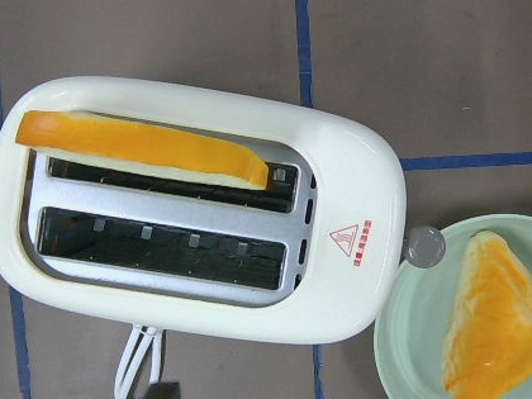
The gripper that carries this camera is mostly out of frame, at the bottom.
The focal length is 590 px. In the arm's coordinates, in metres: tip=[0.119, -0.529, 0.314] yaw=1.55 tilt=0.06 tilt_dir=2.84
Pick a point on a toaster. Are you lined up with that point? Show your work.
Toaster: at (289, 261)
Where the gripper would land: (331, 274)
Error right in the image ≈ -0.022 m
Error up in the image ≈ 0.007 m
Image right, in the arm's axes = (cos(yaw), sin(yaw)) = (cos(1.55), sin(1.55)) = (0.021, 1.000)
Image up, in the arm's axes = (-sin(yaw), cos(yaw)) = (-1.000, 0.021)
Move = error right · image right + error up · image up = -0.022 · (0.021, 1.000) + 0.007 · (-1.000, 0.021) = (-0.007, -0.022) m
Target = tip + move = (0.119, -0.529) + (-0.007, -0.022) = (0.112, -0.551) m
Length of the move = √((-0.007)² + (-0.022)²) = 0.023 m
Lined up (within 0.02 m)? 0.023 ≥ 0.02, so no
